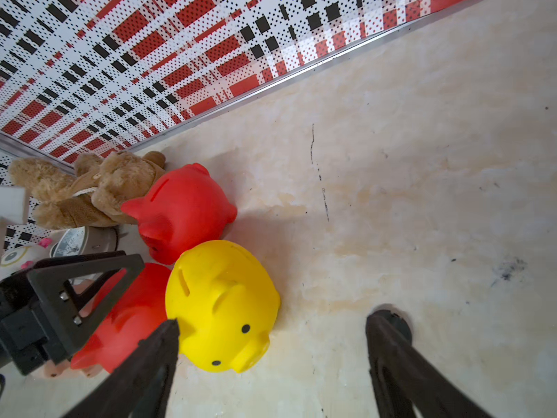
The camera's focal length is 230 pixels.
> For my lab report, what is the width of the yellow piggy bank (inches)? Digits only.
3.8
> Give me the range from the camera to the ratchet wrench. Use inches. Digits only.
no ratchet wrench in view
